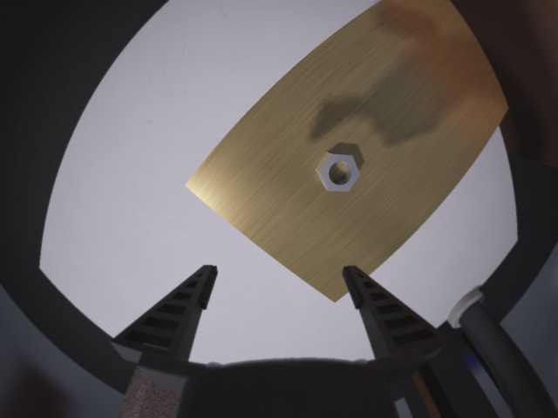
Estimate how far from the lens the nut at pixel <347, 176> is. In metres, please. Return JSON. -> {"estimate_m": 0.188}
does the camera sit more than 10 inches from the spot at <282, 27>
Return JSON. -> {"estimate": false}
